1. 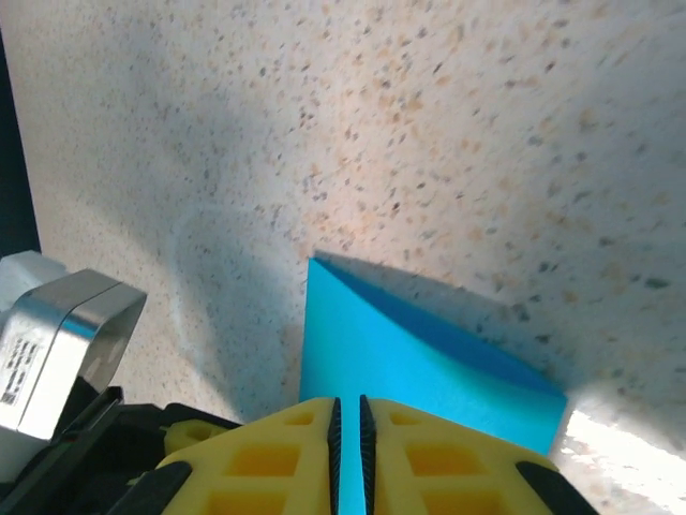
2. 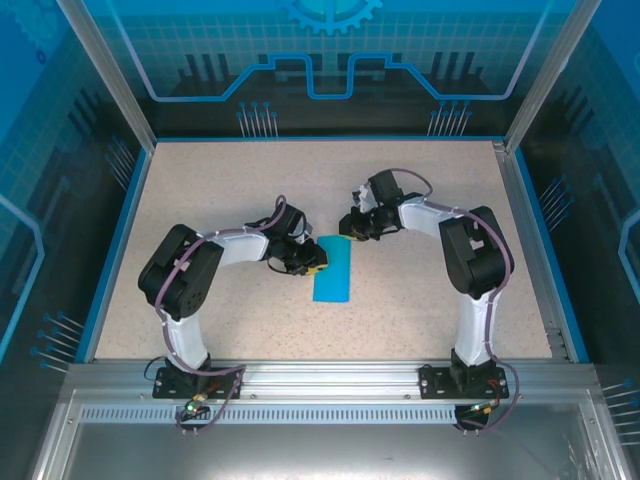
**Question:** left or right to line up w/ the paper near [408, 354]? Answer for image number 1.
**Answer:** Right.

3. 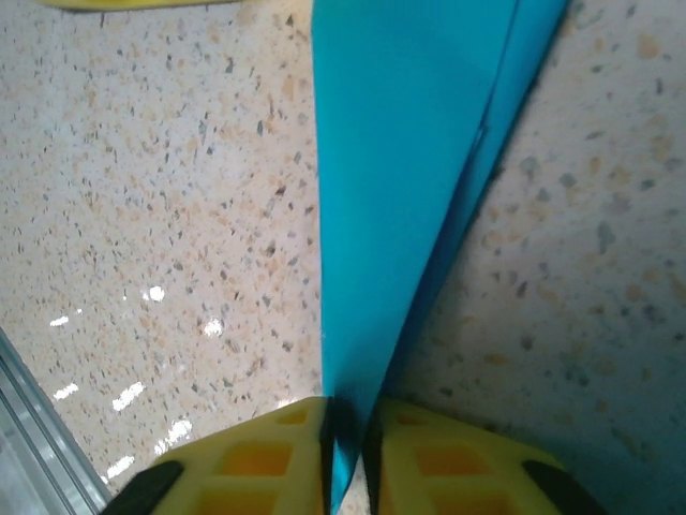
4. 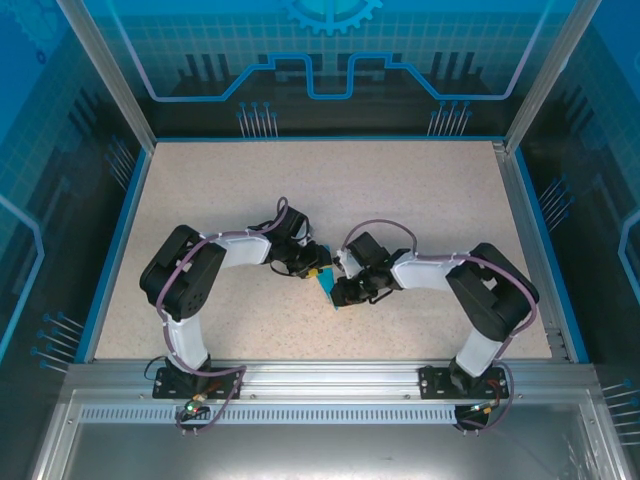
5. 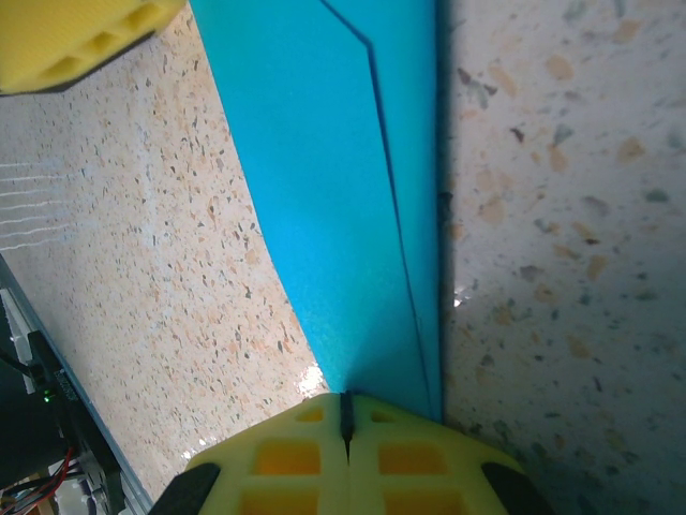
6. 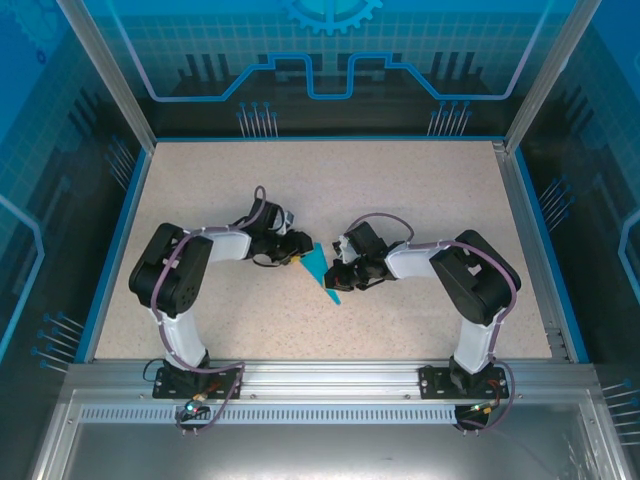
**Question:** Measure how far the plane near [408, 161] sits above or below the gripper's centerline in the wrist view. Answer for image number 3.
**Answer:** 5.5 centimeters up.

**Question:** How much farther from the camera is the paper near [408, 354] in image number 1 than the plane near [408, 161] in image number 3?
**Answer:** 5.3 centimeters.

